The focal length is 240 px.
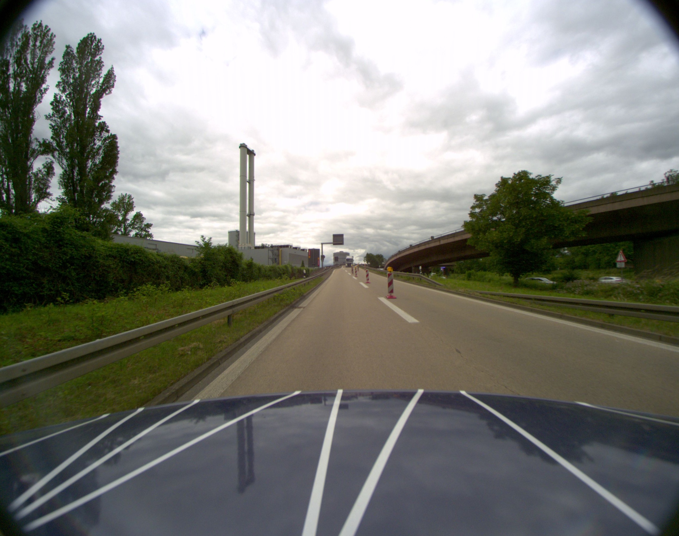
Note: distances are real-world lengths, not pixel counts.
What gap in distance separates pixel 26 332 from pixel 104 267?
544cm

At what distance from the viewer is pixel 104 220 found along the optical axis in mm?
34423

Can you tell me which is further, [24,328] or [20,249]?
[20,249]

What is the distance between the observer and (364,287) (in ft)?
61.9

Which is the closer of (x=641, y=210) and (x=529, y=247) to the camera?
(x=529, y=247)

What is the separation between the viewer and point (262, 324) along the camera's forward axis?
256 inches

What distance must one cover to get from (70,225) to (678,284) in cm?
2083

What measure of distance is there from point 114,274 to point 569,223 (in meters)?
22.0

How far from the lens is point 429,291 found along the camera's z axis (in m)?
14.9

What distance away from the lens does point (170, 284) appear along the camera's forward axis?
12808 mm

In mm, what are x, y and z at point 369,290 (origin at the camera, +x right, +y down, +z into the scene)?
(1933, 1353, 16157)

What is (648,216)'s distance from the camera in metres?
20.8

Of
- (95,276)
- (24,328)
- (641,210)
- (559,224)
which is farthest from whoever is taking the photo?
(641,210)

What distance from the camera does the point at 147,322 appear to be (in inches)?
211

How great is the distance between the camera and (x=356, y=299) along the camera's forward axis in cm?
1210

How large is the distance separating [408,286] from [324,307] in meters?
10.1

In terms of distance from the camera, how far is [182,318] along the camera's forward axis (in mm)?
7208

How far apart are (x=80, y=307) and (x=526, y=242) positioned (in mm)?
23084

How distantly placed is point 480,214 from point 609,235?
15.8 metres

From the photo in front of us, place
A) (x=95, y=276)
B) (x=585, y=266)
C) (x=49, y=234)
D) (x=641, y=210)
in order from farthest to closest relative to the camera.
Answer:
(x=585, y=266) > (x=641, y=210) > (x=95, y=276) > (x=49, y=234)

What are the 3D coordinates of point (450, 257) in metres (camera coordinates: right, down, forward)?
(18.65, -2.19, 40.49)

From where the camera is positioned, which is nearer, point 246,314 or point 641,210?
point 246,314

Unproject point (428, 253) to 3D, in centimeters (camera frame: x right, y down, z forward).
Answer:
(1673, -332, 4550)
